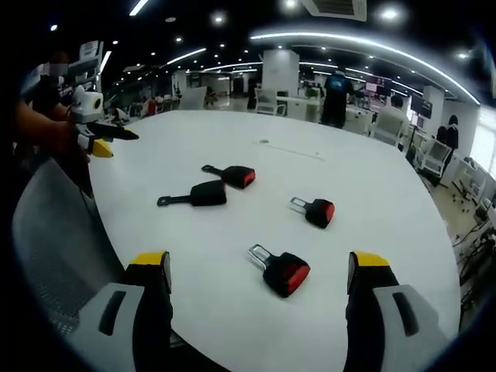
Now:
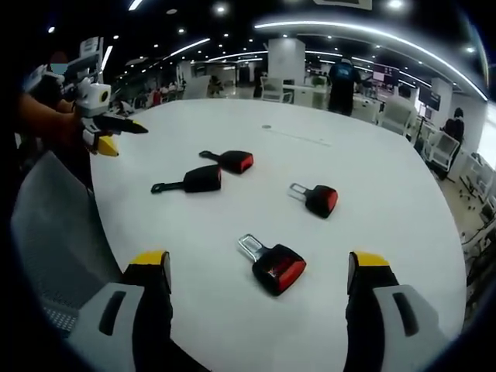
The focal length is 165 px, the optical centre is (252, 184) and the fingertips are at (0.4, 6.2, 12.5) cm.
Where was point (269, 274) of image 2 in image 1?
[278, 279]
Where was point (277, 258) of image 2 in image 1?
[285, 265]
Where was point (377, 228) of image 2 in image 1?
[372, 235]
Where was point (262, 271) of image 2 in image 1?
[272, 277]
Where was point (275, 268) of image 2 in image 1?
[283, 274]
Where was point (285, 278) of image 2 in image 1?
[292, 282]
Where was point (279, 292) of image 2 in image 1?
[287, 295]
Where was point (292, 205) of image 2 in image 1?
[293, 217]
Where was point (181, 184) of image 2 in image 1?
[188, 198]
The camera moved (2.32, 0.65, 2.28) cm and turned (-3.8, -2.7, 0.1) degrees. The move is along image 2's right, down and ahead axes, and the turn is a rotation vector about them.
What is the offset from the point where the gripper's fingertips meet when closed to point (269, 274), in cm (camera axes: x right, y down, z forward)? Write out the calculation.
In image 1: (278, 279)
Lens distortion: too large to triangulate
Estimated depth: about 16.3 cm
Right of the camera: about 1.9 cm
Down from the camera: about 10.0 cm
From the fingertips = (right, down, depth) - fingertips = (1.9, 10.0, 16.3) - (0.4, 6.2, 12.5) = (1.5, 3.8, 3.8) cm
Would the fingertips close on that exact spot? no
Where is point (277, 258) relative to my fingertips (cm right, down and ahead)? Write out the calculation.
In image 1: (285, 265)
Lens distortion: too large to triangulate
Estimated depth: about 17.6 cm
Right of the camera: about 2.9 cm
Down from the camera: about 8.6 cm
From the fingertips = (right, down, depth) - fingertips = (2.9, 8.6, 17.6) - (0.4, 6.2, 12.5) = (2.5, 2.4, 5.1) cm
Would the fingertips close on that exact spot? no
